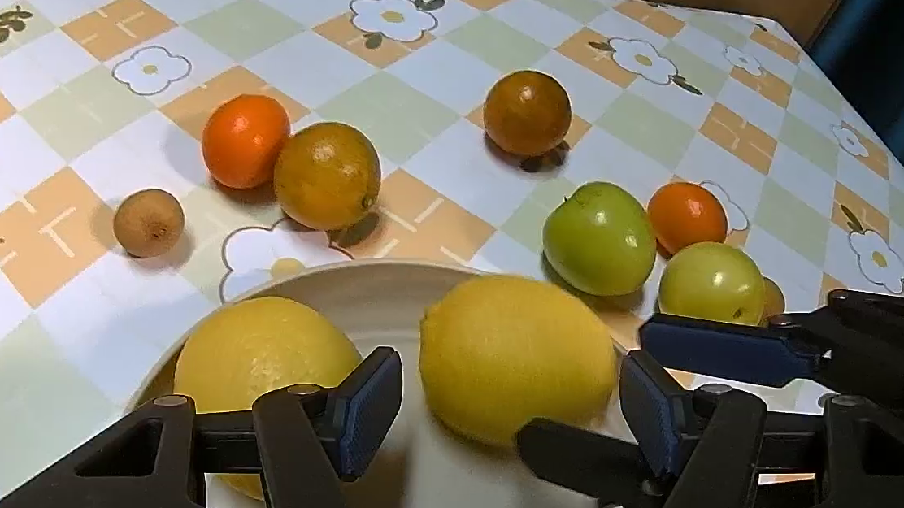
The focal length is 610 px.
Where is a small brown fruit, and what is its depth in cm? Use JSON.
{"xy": [147, 223], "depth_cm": 19.6}
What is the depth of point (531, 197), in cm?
29.8
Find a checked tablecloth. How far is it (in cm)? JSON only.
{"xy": [75, 58], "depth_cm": 26.1}
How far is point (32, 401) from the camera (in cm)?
15.6
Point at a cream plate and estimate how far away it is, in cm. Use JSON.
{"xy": [367, 290], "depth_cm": 21.0}
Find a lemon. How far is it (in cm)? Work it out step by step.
Position in the image: (517, 360)
Endpoints: (490, 276), (534, 418)
Apparent size = √((534 - 490)² + (418 - 276)²) = 149 px
True size ≈ 4.2 cm
Distance from the camera = focal length · true size / apparent size = 610 · 4.2 / 149 = 17.2 cm
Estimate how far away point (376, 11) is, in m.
0.367
